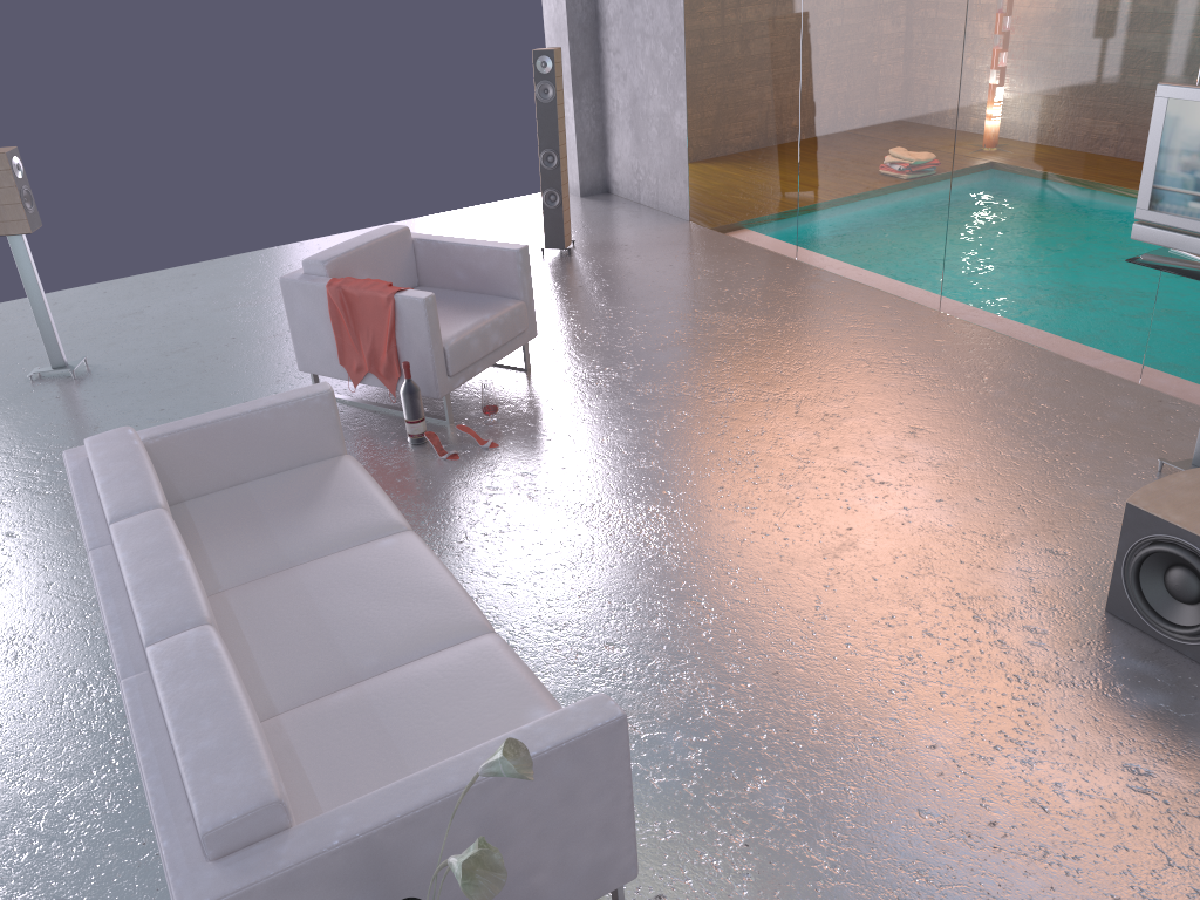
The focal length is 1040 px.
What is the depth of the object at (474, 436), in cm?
522.6
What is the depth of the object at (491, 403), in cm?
540.2
